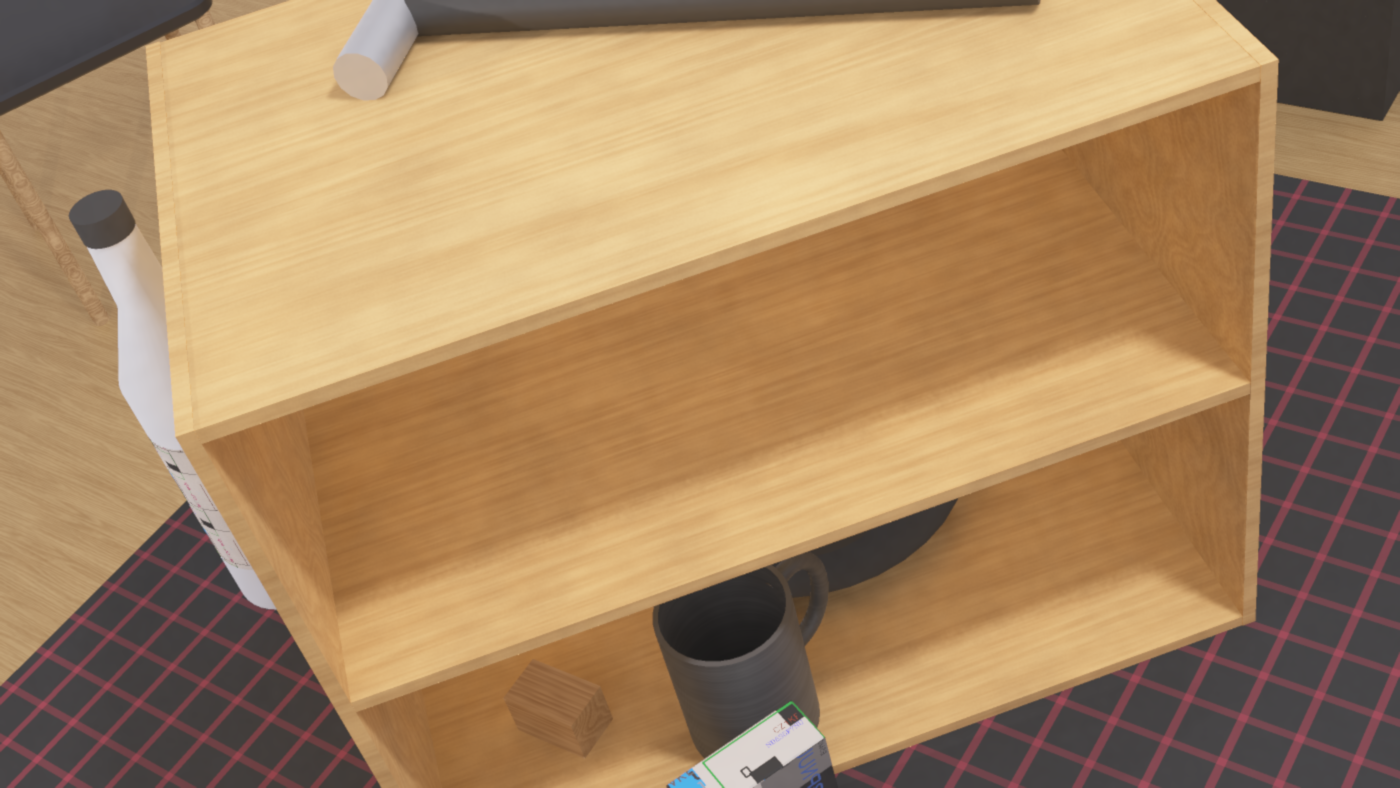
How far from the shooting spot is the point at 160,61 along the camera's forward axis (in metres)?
0.88

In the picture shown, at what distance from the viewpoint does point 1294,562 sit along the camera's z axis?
3.186ft

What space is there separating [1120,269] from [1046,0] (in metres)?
0.18

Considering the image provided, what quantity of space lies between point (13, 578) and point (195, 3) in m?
0.95

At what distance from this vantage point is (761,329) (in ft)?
3.00

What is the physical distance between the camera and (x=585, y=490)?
85.6cm

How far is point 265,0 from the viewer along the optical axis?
145.80 inches

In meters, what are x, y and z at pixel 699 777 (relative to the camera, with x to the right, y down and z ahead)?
(0.000, 0.189, 0.843)

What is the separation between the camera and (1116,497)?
1.02m

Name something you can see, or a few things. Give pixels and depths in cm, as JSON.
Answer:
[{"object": "mug", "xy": [736, 633], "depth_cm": 96.1}]

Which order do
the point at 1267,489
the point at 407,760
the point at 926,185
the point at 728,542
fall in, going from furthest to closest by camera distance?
the point at 1267,489, the point at 407,760, the point at 728,542, the point at 926,185

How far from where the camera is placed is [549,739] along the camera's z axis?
97.0cm

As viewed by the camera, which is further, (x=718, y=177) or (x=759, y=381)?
(x=759, y=381)

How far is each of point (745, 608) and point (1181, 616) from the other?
0.24m

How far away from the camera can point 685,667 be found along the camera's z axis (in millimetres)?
876

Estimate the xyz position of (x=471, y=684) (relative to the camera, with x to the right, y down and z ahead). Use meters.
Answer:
(-0.135, 0.172, 1.016)

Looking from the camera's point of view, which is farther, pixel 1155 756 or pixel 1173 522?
pixel 1173 522

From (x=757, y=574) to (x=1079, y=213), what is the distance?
0.861ft
